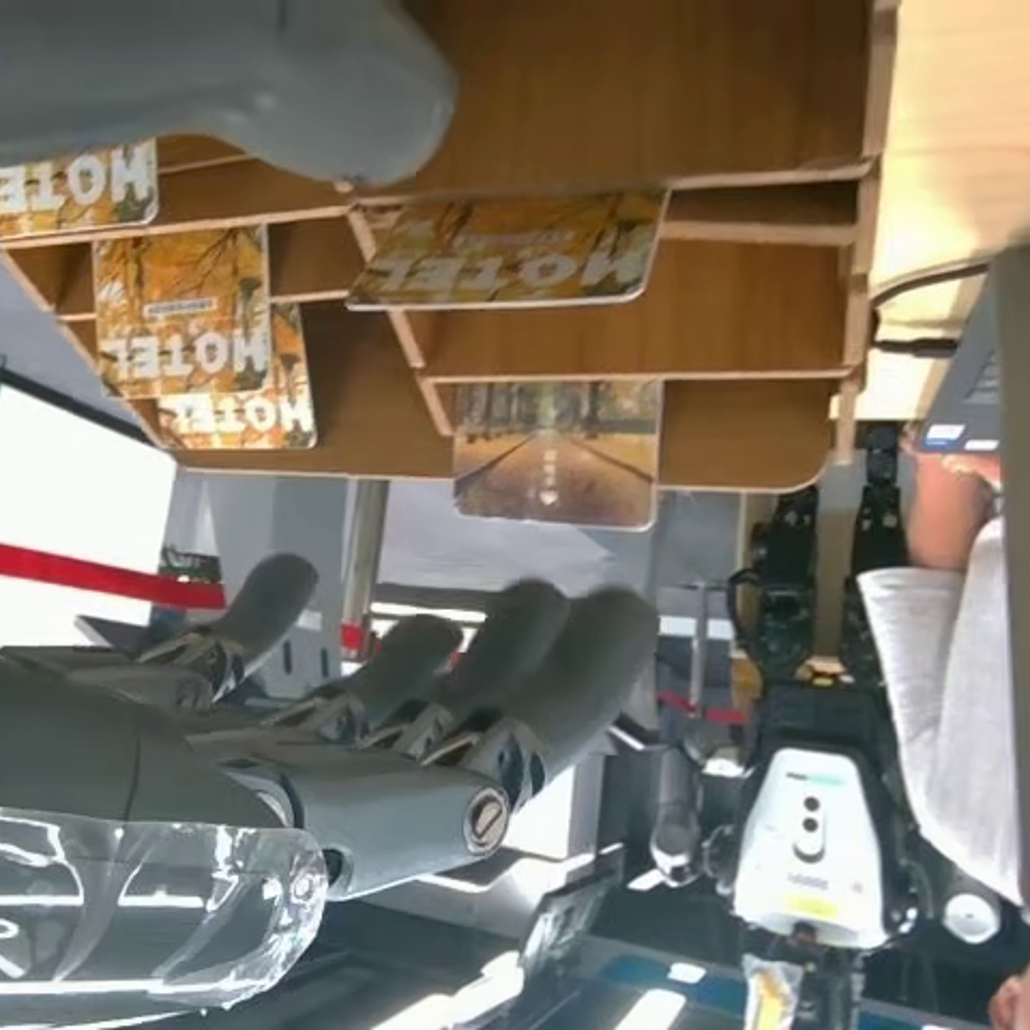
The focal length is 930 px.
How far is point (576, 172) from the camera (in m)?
0.17
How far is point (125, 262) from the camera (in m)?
0.24
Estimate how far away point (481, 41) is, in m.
0.18
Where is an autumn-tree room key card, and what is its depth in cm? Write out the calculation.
Location: (556, 440)
Endpoints: (455, 454), (657, 454)
Size in pixels = 657 - 455 = 202 px
Actual size ≈ 5.2 cm
Depth = focal length × actual size / size in pixels = 930 × 5.2 / 202 = 23.9 cm
